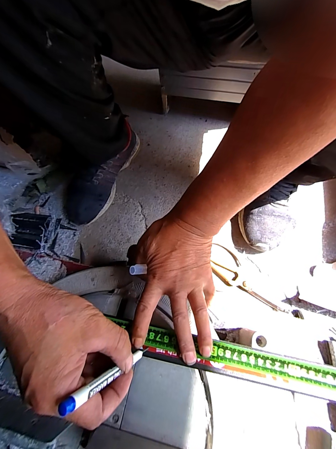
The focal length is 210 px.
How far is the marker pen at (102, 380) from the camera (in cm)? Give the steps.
Opposite edges: (57, 412), (143, 352)
True span across the view ≈ 10.5 cm
Span in the image = √((143 − 57)² + (412 − 352)²) = 105 px
Distance from the camera = focal length × true span / span in the image = 210 × 10.5 / 105 = 21.0 cm
